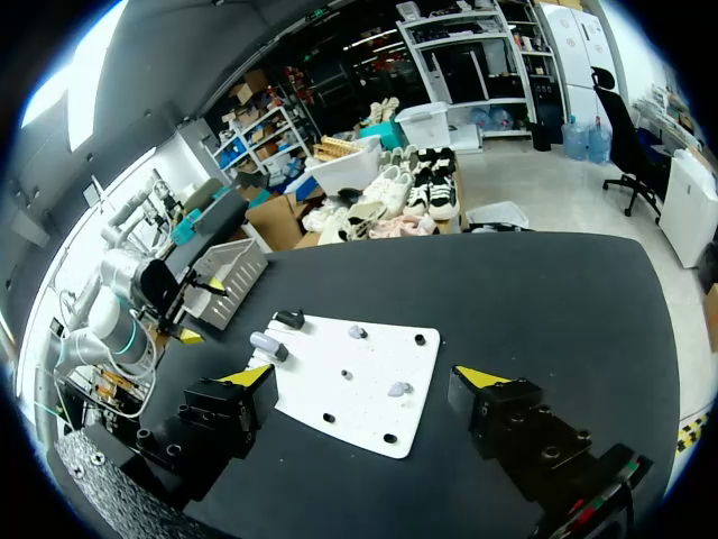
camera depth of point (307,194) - 212.5 cm
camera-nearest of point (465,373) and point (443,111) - Point (465,373)
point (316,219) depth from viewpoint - 108.5 cm
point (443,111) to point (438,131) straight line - 13.2 cm
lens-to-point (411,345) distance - 27.8 cm
